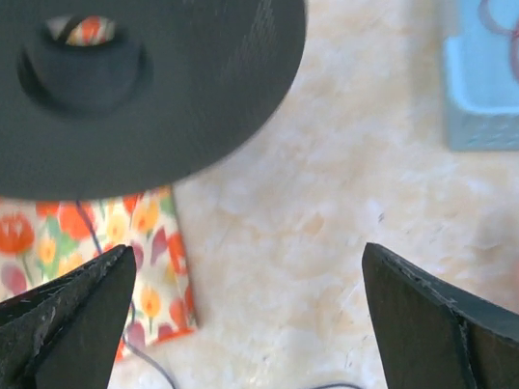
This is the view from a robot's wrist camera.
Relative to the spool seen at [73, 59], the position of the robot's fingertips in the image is lower.
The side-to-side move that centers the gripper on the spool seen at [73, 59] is 0.073 m to the left.
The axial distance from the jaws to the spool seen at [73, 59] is 0.074 m.
